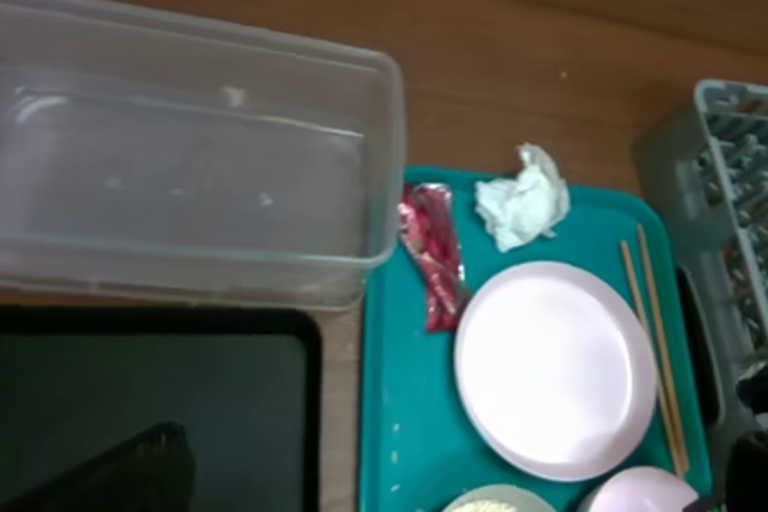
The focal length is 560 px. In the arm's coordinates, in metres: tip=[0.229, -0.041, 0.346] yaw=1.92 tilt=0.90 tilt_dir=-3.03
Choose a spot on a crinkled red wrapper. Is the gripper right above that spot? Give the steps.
Crinkled red wrapper: at (429, 237)
Spot straight below the gripper: (316, 485)
Error right in the image ≈ 0.073 m
Error up in the image ≈ 0.204 m
Image right, in the arm's axes = (cos(yaw), sin(yaw)) = (cos(1.92), sin(1.92)) = (-0.342, 0.940)
Image up, in the arm's axes = (-sin(yaw), cos(yaw)) = (-0.940, -0.342)
Move = error right * image right + error up * image up = 0.073 * (-0.342, 0.940) + 0.204 * (-0.940, -0.342) = (-0.217, -0.001) m
Target = tip + move = (0.229, -0.041) + (-0.217, -0.001) = (0.012, -0.042) m
Length of the move = sqrt((-0.217)^2 + (-0.001)^2) = 0.217 m
Lined up (within 0.02 m)? 0.217 >= 0.02, so no
